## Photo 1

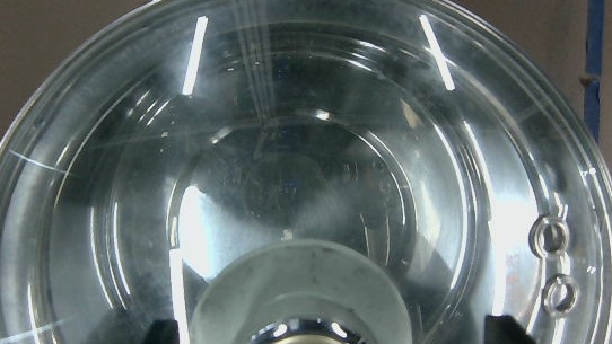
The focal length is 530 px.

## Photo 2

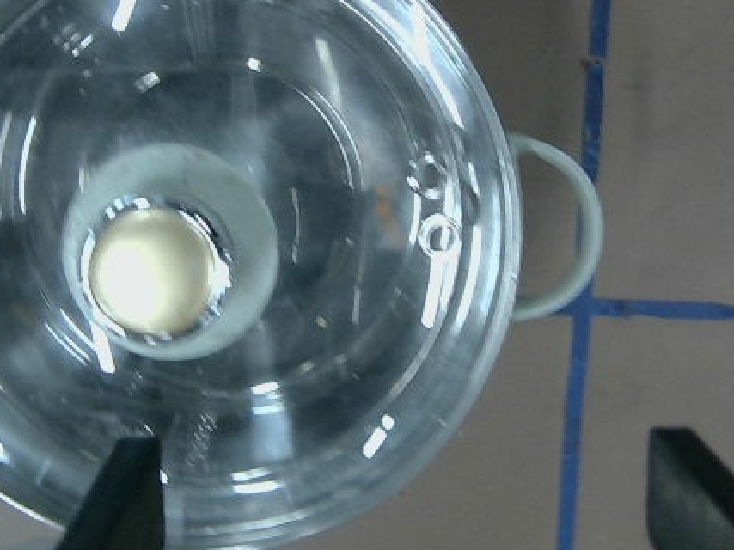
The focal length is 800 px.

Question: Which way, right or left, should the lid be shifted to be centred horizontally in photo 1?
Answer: left

